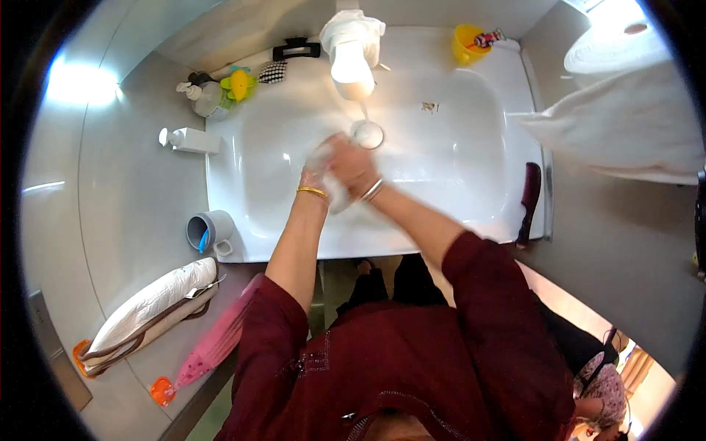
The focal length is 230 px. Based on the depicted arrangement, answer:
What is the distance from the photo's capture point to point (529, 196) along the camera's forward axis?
1.342ft

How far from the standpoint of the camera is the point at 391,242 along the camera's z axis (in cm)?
42.3

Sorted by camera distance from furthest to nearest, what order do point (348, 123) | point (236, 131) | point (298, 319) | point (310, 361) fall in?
point (348, 123) > point (236, 131) > point (298, 319) > point (310, 361)

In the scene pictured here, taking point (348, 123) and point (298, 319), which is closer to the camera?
point (298, 319)

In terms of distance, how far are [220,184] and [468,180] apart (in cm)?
58.4

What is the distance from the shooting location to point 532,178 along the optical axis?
40.2 centimetres

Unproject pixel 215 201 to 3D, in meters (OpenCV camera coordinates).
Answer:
(-0.367, -0.052, 0.462)

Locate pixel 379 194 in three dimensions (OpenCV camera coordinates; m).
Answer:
(0.021, -0.046, 0.362)

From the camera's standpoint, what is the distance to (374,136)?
544 millimetres

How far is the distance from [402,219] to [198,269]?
0.386 meters

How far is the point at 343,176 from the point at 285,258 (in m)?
0.158

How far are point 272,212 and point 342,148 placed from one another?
0.937 feet

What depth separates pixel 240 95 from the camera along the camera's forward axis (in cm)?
39.6

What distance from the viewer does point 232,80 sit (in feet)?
1.205

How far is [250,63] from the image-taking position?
15.87 inches

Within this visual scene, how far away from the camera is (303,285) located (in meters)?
0.332

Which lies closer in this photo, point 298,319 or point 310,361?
point 310,361

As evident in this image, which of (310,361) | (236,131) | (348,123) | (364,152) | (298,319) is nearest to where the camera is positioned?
(310,361)

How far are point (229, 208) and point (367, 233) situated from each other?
335mm

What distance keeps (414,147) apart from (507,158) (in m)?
0.241

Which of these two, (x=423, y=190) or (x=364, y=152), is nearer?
(x=364, y=152)

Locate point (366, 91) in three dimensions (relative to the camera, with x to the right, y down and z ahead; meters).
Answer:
(0.000, -0.156, 0.236)

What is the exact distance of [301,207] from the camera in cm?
36.2
